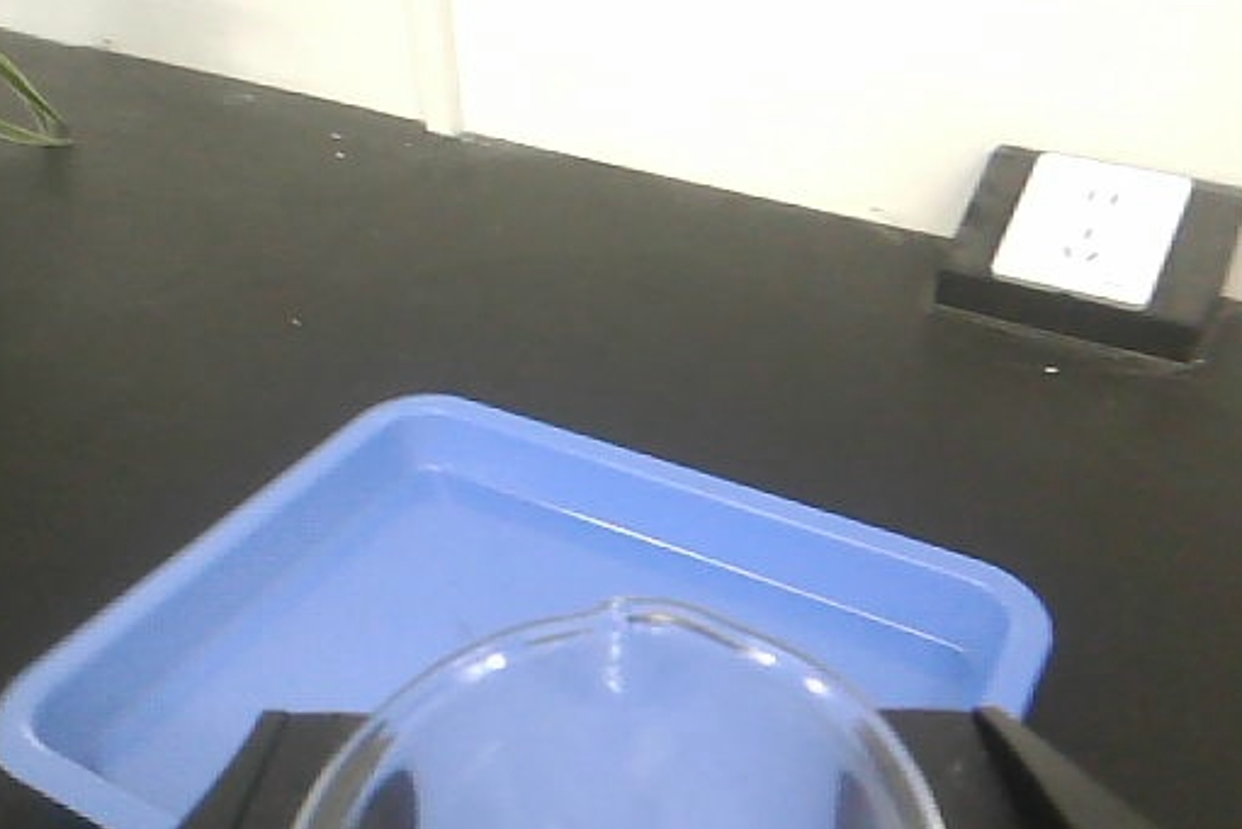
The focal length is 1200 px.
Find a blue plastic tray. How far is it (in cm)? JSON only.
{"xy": [446, 523], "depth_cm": 55.3}
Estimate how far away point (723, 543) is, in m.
0.523
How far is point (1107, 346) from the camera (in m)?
0.680
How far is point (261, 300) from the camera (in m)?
0.735
